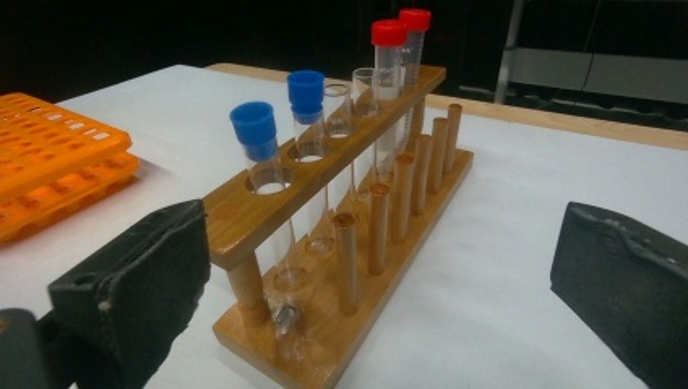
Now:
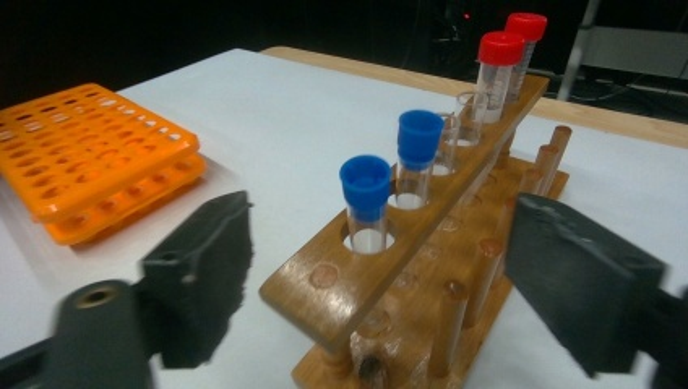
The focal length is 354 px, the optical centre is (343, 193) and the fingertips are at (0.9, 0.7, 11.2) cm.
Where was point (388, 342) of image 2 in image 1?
[305, 294]
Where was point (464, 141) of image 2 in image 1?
[364, 114]
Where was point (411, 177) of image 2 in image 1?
[309, 139]
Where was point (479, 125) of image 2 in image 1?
[376, 99]
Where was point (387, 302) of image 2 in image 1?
[304, 261]
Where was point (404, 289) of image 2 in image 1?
[323, 250]
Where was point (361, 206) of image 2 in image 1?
[249, 141]
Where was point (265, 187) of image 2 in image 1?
[201, 182]
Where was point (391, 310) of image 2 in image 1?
[309, 268]
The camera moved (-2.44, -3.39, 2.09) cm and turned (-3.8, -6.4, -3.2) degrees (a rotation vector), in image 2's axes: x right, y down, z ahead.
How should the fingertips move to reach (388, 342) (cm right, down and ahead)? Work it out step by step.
Match in image 1: (305, 294)
Lens distortion: small
Without the rotation = (305, 294) rotated by (3.8, 6.4, 3.2) degrees = (340, 267)
Shift in y = 267 - 342 = -75 px
Pixels from centre = 267 - 193 = 74 px
Depth = (focal length × move down - pixels from centre × move ahead) / shift = (354 × (-3.39) - 74 × 2.09) / (-75) = (-1200.06 - 154.66) / (-75) = -1354.72 / (-75) = 18.1 cm
Right of the camera = (x - centre x) × depth / focal length = (388 - 343) × 18.1 / 354 = 2.3 cm
Down from the camera = (y - centre y) × depth / focal length = (342 - 193) × 18.1 / 354 = 7.6 cm
Offset = (right, down, depth) - fingertips = (2.3, 7.6, 18.1) - (0.9, 0.7, 11.2) = (1.4, 6.9, 6.9) cm
If I closed now, would that point be between the fingertips? no
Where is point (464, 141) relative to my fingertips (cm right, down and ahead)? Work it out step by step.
Match in image 1: (364, 114)
Lens distortion: small
Without the rotation = (364, 114) rotated by (3.8, 6.4, 3.2) degrees = (410, 90)
Shift in x = 410 - 464 = -54 px
Pixels from centre = 410 - 343 = 67 px
Depth = (focal length × move right - pixels from centre × move ahead) / shift = (354 × (-2.44) - 67 × 2.09) / (-54) = (-863.76 - 140.03) / (-54) = -1003.79 / (-54) = 18.6 cm
Right of the camera = (x - centre x) × depth / focal length = (464 - 343) × 18.6 / 354 = 6.4 cm
Down from the camera = (y - centre y) × depth / focal length = (141 - 193) × 18.6 / 354 = -2.7 cm
Offset = (right, down, depth) - fingertips = (6.4, -2.7, 18.6) - (0.9, 0.7, 11.2) = (5.5, -3.4, 7.4) cm
If I closed now, would that point be between the fingertips? no
